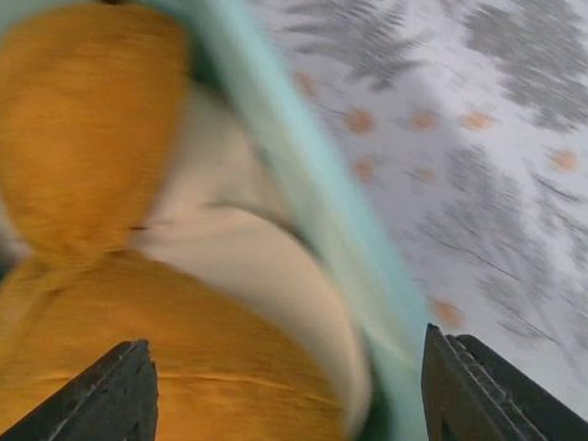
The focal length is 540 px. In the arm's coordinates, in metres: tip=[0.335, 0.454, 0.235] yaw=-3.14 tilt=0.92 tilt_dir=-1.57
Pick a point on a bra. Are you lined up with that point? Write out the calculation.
Bra: pixel (92, 123)
Going straight down, the gripper lands at: (305, 412)
Offset right in the image: about -0.092 m
Offset up in the image: about 0.116 m
Image right, in the arm's axes = (cos(yaw), sin(yaw)) = (cos(-3.14), sin(-3.14)) = (-1.000, -0.002)
Image up, in the arm's axes = (-sin(yaw), cos(yaw)) = (0.002, -1.000)
Move = offset right * image right + offset up * image up = -0.092 * (-1.000, -0.002) + 0.116 * (0.002, -1.000) = (0.092, -0.116) m
New position = tip + move = (0.335, 0.454) + (0.092, -0.116) = (0.427, 0.338) m
Distance to move = sqrt(0.092^2 + (-0.116)^2) = 0.148 m
Lined up (within 0.02 m)? 0.148 >= 0.02, so no
